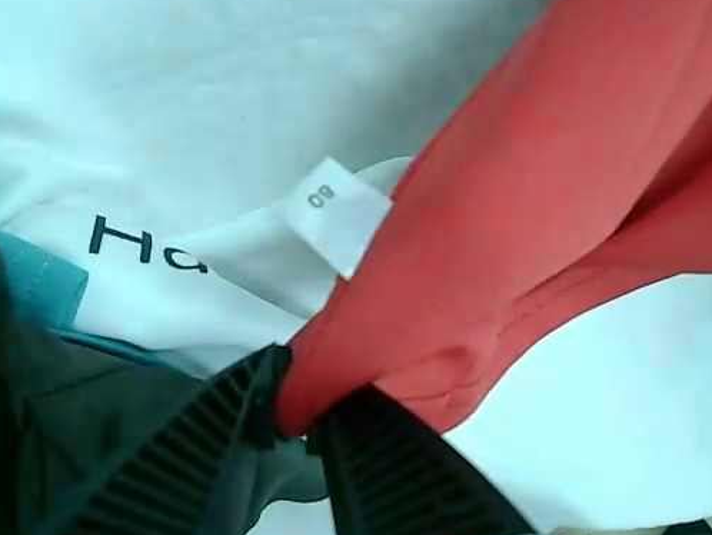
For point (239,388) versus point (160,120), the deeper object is point (160,120).
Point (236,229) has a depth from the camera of 0.206 m.
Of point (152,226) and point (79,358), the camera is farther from point (152,226).
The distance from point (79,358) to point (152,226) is 0.056 m.
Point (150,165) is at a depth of 0.203 m.
